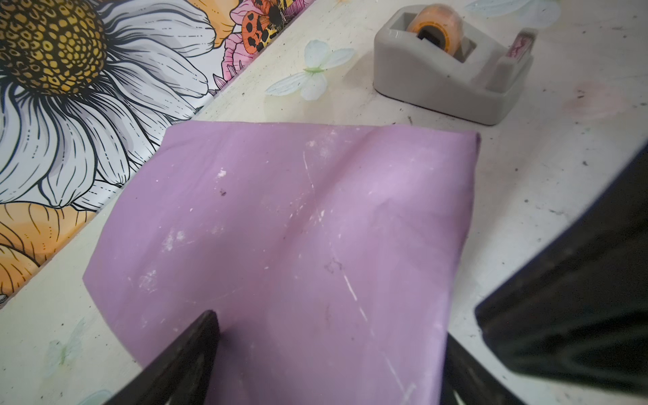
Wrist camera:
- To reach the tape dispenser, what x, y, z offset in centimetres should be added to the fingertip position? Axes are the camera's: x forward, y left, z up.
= (8.2, -10.0, 14.2)
